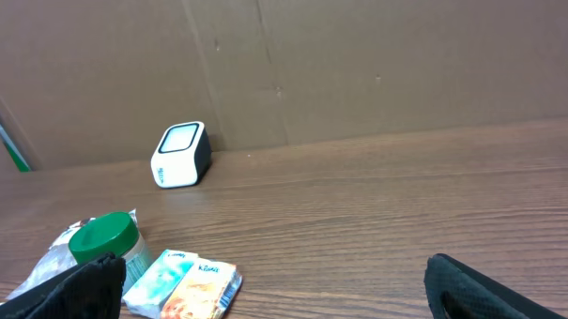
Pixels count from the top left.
Operator: What's the distance to pixel (340, 167) from the camera position?
Robot: 0.523 m
Operator: How much further away from here is pixel (267, 149) than pixel (297, 22)?
Robot: 0.115 m
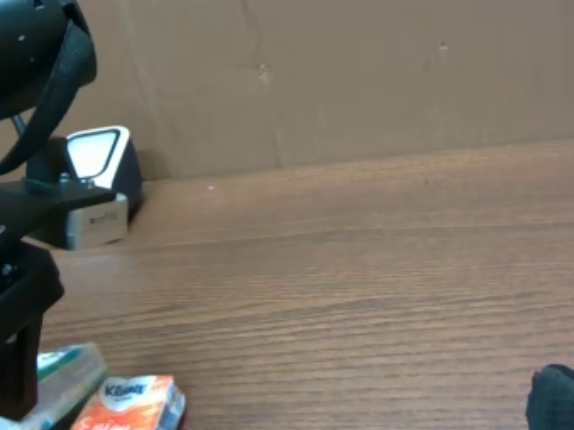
Operator: What's the distance to pixel (160, 119) from the camera position?
Robot: 0.661 m
Operator: How much further away from here is pixel (334, 209) than pixel (503, 219)?
Robot: 0.072 m
